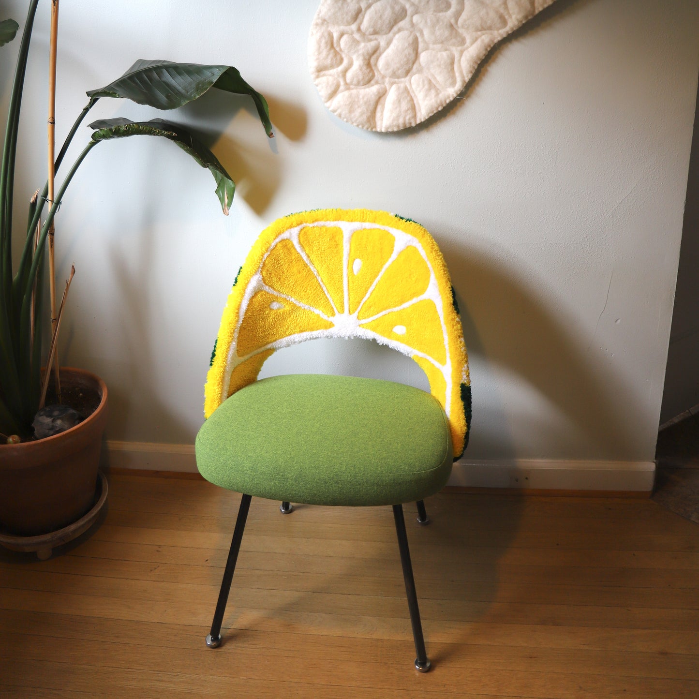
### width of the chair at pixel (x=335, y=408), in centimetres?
Approximately 50.8 cm.

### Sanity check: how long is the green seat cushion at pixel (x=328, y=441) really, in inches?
About 17.8 in.

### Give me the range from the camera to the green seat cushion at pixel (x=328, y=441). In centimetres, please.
Estimated at 137.4 cm.

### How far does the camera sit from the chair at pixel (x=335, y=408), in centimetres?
It's 147.2 cm away.

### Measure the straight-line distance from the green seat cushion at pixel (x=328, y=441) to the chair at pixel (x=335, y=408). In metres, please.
Just about 0.111 m.

